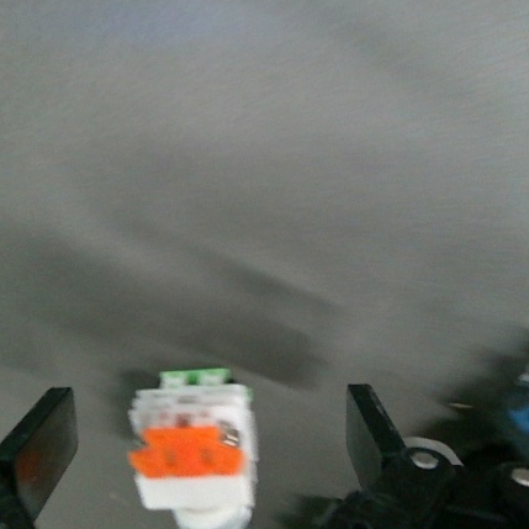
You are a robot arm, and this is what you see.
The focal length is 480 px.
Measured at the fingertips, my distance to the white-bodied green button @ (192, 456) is 19 millimetres.
